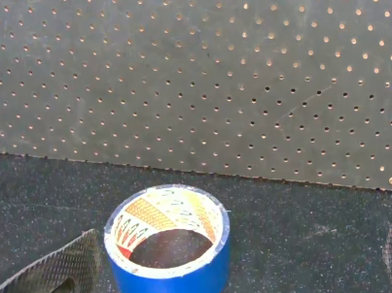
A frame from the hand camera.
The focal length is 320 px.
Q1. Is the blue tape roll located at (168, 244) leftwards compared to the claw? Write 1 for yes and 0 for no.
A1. 1

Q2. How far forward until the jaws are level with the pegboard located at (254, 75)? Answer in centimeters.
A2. 23.2 cm.

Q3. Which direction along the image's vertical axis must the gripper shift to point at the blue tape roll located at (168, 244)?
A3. Down.

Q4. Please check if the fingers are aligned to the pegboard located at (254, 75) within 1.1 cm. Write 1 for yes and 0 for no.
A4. 0

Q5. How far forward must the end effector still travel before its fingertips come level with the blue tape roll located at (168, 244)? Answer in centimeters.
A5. 12.7 cm.

